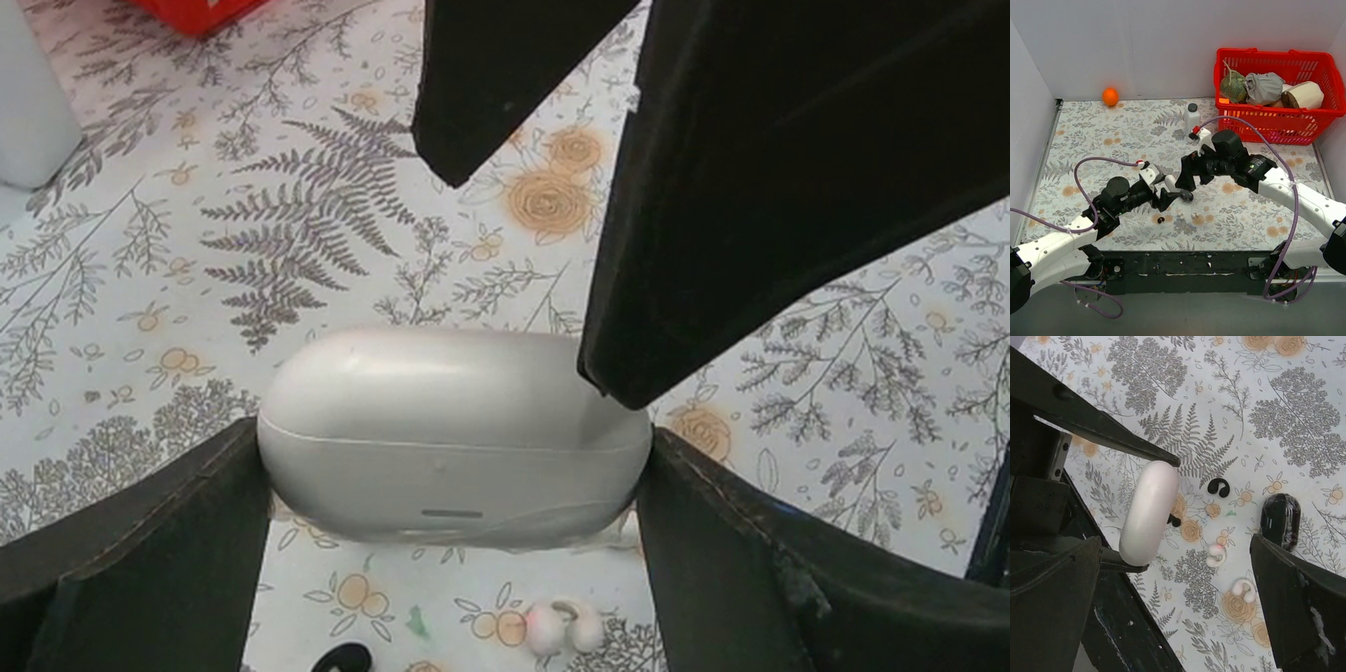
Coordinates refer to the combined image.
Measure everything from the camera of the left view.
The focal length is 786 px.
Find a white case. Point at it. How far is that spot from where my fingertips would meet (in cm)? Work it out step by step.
Where the fingertips would meet: at (456, 444), depth ≈ 14.9 cm
White case: at (452, 431), depth ≈ 12.4 cm
Ahead = object depth - fingertip depth = 12.4 - 14.9 = -2.5 cm
Right of the fingertips ≈ 0.0 cm
Down from the fingertips ≈ -0.5 cm
Distance = sqrt(ahead^2 + right^2 + down^2) = sqrt((-2.5)^2 + 0.0^2 + (-0.5)^2) = 2.5 cm
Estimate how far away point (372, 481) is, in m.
0.127
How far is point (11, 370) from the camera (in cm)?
34.0
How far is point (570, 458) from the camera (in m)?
0.125
